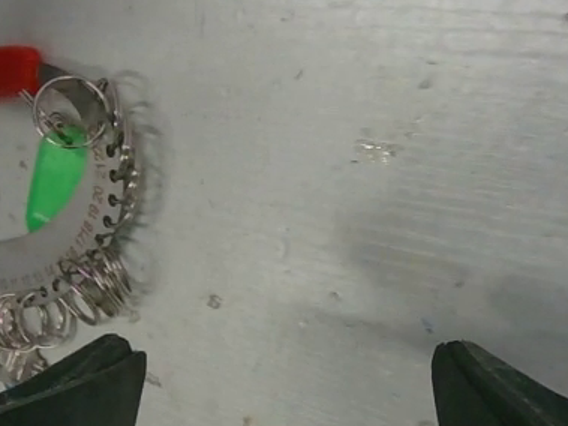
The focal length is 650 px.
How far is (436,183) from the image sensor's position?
0.17 m

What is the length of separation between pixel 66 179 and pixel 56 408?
14.8 centimetres

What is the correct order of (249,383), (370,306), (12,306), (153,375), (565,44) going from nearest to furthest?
(565,44) → (370,306) → (249,383) → (153,375) → (12,306)

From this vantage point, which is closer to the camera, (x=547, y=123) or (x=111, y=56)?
(x=547, y=123)

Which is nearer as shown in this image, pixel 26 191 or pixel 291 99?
pixel 291 99

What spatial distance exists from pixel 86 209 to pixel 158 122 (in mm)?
44

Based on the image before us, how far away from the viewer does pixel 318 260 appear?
19.2 cm

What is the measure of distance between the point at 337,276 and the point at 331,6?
0.07 meters

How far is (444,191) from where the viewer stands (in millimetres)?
170

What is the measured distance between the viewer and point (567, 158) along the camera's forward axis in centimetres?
15.5

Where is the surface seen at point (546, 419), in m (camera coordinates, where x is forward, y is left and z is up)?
(0.089, -0.037, -0.029)

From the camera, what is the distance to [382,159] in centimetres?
17.7

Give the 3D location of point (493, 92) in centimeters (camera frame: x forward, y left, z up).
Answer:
(16.1, -5.1, 2.9)

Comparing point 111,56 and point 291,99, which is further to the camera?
point 111,56

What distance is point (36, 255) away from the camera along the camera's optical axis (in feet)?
0.82

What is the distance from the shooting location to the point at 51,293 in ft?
0.82

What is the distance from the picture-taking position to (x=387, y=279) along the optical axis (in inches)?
7.16

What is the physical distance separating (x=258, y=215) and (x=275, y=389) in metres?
0.06

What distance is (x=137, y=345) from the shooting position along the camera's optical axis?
0.23 m

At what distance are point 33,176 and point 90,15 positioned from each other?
0.202 ft

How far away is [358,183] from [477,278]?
0.135 feet

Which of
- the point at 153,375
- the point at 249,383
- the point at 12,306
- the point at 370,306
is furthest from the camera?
the point at 12,306

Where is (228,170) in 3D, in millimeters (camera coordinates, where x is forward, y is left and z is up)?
(202, 17, 13)
